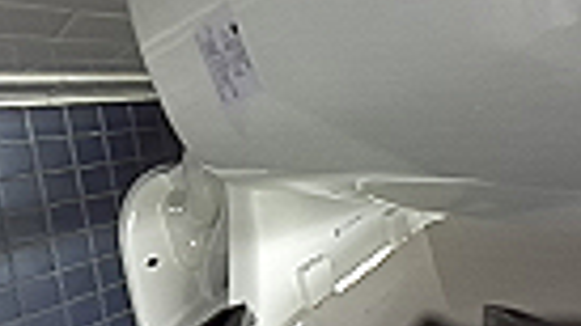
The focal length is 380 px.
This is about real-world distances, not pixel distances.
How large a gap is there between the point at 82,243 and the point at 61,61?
278 mm

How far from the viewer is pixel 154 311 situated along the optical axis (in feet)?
2.10

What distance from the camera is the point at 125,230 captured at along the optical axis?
2.082 feet

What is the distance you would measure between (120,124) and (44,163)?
0.13 meters

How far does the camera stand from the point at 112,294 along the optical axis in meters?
0.62

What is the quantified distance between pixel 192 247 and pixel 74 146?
257 mm

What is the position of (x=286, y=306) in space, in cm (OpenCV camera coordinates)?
(-0.4, 13.4, 34.9)

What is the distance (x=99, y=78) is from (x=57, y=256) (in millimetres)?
289

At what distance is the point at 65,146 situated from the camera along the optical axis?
609 mm

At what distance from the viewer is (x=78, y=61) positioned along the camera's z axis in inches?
22.08

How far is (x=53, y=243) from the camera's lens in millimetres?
585

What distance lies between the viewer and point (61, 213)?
0.60 meters

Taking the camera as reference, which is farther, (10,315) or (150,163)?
(150,163)

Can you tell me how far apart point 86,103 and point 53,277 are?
0.28 meters

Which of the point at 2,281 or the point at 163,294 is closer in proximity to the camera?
the point at 2,281

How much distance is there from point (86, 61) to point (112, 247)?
29.7 cm

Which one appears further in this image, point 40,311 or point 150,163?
point 150,163

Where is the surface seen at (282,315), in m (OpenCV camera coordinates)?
(-0.008, 0.140, 0.345)

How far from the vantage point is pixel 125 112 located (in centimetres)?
67.6

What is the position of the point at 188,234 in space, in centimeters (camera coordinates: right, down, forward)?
(-17.9, 12.8, 67.2)

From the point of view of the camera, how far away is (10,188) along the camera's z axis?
0.57m
